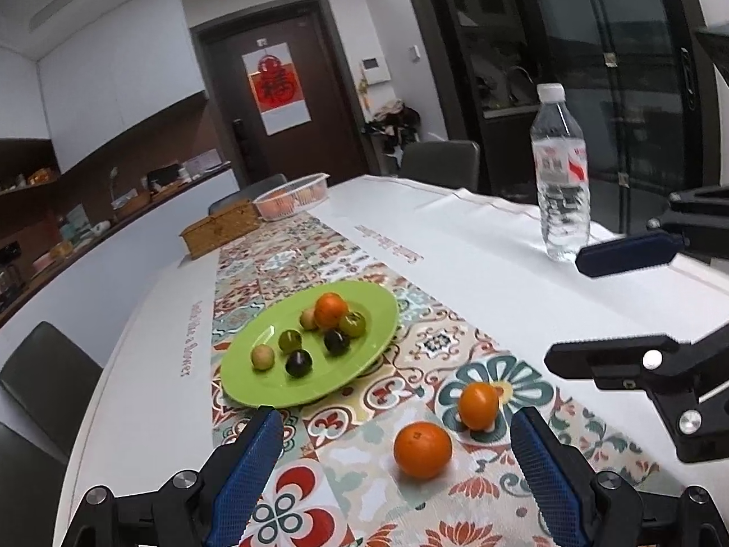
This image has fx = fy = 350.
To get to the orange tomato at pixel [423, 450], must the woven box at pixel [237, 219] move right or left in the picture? Right
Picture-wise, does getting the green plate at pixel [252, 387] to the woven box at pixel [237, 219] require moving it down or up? Up
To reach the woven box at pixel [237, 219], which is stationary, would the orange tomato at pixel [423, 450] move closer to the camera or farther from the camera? Farther
